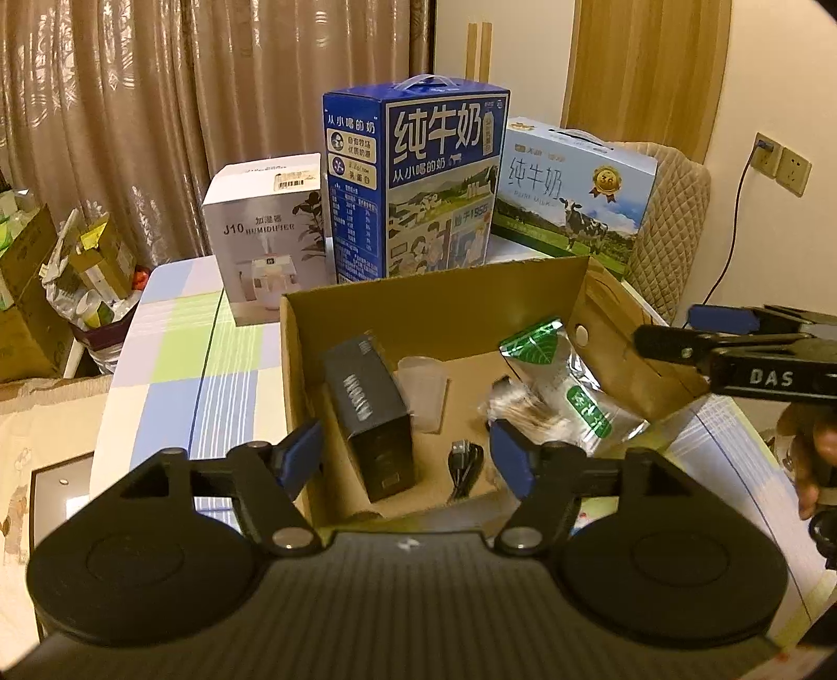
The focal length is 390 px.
Input: Quick one: depth of the green packet located at (542,355)? Give it in centimeters.
Output: I'd estimate 41.8 cm.
Input: Is the black box located at (373,416) more than 2 cm wide, edge to edge?
Output: yes
Input: Please tell me whether the black box located at (373,416) or the cardboard box located at (414,152) is farther from the camera.
Output: the cardboard box
